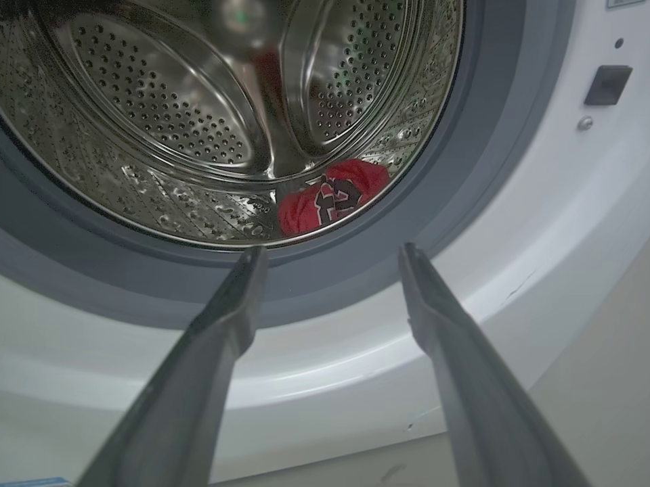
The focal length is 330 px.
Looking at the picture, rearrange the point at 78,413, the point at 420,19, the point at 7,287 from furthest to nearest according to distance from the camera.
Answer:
the point at 420,19, the point at 78,413, the point at 7,287

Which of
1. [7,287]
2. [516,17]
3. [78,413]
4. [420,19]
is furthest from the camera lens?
[420,19]

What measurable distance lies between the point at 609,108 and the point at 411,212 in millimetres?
135

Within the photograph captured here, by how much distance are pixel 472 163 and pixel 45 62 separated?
529 millimetres

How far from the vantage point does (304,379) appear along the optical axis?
0.310 m

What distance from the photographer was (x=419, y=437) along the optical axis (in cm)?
45.1

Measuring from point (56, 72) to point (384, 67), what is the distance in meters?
0.459

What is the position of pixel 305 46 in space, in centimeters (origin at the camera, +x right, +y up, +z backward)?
(-3.0, 28.8, -48.1)

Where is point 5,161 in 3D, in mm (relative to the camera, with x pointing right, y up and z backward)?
(-199, 51, -208)

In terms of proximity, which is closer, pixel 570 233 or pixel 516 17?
pixel 516 17

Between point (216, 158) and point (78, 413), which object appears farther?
point (216, 158)

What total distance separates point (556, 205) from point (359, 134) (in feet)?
1.270

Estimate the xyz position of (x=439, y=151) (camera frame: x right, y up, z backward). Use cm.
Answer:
(8.1, 6.6, -23.5)

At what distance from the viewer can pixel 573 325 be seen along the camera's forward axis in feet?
1.035

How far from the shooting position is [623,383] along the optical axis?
52.0cm

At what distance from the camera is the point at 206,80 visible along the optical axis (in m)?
0.488

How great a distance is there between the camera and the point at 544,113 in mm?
185

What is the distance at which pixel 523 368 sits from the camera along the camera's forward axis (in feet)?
1.182

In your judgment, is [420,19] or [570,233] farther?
[420,19]

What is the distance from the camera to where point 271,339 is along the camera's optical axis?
11.04 inches

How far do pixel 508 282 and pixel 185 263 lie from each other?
26.3 cm

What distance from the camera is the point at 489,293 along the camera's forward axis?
0.894 ft

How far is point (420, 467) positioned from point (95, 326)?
436 millimetres
